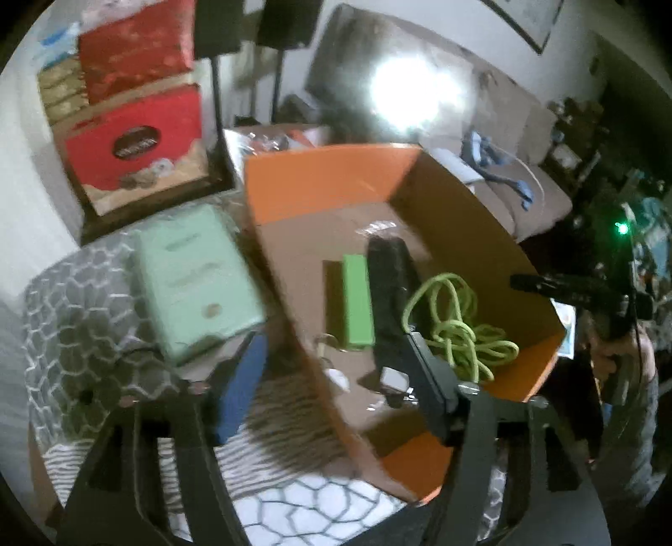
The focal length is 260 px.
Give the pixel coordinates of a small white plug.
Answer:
(393,378)

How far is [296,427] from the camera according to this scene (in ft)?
0.622

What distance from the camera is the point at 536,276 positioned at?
225mm

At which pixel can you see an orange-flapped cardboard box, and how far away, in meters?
[332, 177], 0.291 meters

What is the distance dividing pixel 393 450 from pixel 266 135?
0.780 metres

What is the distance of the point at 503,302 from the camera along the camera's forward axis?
26.9 cm

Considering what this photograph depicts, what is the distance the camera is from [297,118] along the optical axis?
0.899 metres

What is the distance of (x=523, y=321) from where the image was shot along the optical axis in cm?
24.5

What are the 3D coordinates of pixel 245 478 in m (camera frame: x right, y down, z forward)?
(-0.072, 0.171, 0.154)

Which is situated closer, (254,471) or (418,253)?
(254,471)

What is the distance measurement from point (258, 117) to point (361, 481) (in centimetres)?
120.9

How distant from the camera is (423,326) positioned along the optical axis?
0.866 ft

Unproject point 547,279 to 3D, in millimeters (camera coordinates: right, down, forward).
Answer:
(231, 9, 210)

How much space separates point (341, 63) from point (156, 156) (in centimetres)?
75.8

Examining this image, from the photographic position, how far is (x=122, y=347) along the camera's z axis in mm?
186

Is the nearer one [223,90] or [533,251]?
[223,90]

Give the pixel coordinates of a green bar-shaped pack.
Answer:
(357, 307)

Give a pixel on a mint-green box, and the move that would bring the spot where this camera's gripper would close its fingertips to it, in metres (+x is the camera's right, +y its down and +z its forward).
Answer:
(193, 282), offset (-0.097, -0.027, 0.031)

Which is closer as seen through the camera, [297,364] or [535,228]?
[297,364]

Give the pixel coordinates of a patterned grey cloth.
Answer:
(84, 336)

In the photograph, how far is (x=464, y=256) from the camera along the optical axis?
0.312 m

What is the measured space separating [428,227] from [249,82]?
0.948 metres

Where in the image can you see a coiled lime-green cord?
(458, 332)
